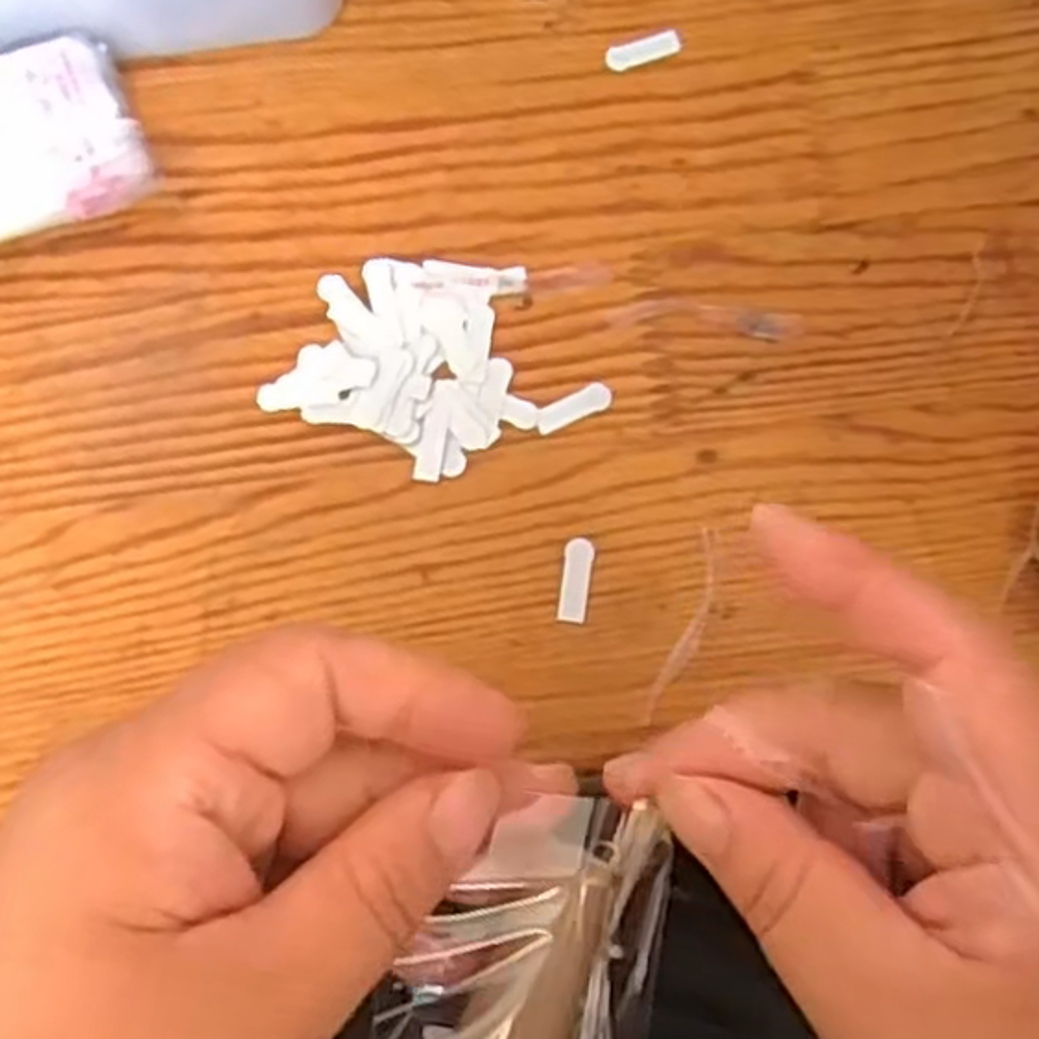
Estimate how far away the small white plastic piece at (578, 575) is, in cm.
32.2
